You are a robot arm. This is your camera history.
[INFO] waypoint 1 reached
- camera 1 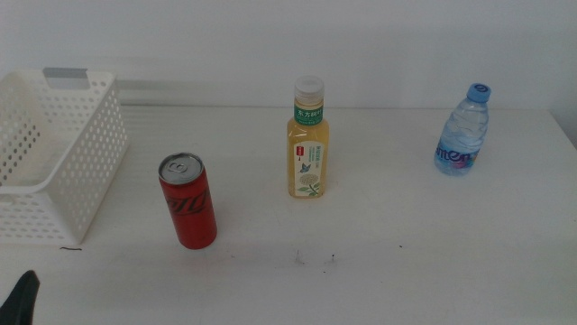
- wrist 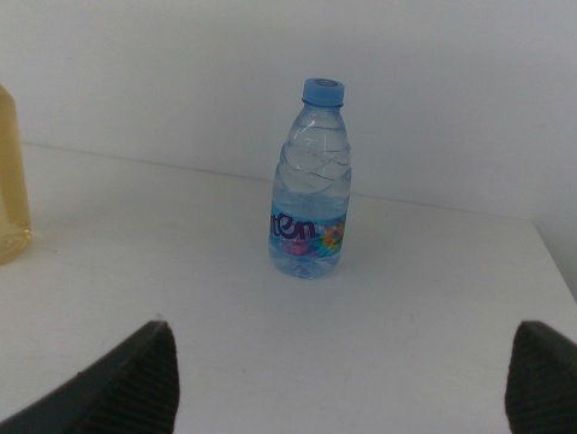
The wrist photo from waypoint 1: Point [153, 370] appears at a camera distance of 10.3 centimetres.
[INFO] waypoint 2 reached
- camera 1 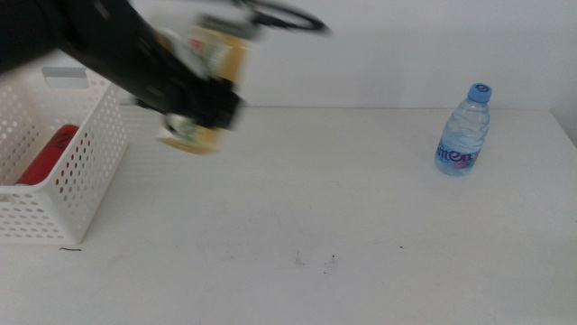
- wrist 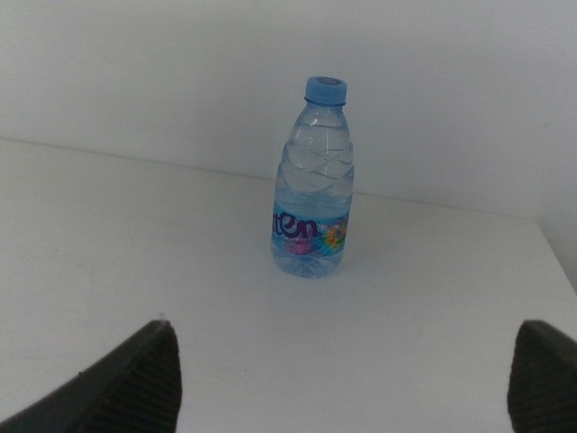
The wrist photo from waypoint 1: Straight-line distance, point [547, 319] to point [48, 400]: 46.2 centimetres.
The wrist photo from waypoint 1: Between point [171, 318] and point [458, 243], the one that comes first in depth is point [171, 318].
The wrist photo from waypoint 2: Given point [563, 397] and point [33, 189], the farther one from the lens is point [33, 189].
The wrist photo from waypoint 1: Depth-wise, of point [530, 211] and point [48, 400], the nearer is point [48, 400].
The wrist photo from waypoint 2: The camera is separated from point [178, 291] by 43.7 centimetres.
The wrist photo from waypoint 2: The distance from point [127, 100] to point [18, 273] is 27.7 centimetres.
